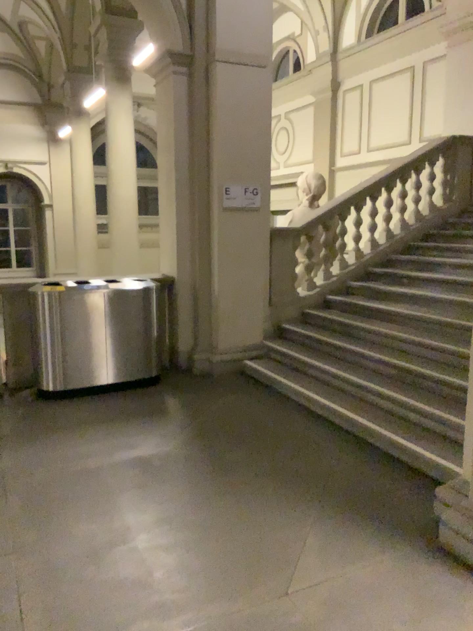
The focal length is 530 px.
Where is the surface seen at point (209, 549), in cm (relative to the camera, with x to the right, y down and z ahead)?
(-12, 115, 252)

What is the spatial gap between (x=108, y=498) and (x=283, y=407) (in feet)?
6.29

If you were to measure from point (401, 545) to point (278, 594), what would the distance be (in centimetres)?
72

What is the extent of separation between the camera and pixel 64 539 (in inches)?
102

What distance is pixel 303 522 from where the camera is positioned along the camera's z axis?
2750 mm

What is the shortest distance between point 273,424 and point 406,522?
1521mm

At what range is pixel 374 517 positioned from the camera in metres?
2.80

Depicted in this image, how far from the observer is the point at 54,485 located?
314 centimetres

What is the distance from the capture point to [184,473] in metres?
3.30

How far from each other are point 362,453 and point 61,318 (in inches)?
109

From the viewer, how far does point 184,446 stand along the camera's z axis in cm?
371

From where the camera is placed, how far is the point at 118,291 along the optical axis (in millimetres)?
4816

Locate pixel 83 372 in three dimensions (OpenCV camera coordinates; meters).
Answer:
(-1.39, 0.58, 4.82)

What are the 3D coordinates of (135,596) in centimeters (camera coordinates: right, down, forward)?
(-42, 121, 221)

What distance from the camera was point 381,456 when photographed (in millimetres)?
3559

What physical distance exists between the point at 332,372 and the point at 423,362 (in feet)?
2.64

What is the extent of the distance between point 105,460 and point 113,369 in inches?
61.1

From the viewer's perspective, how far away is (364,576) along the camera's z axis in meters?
2.33
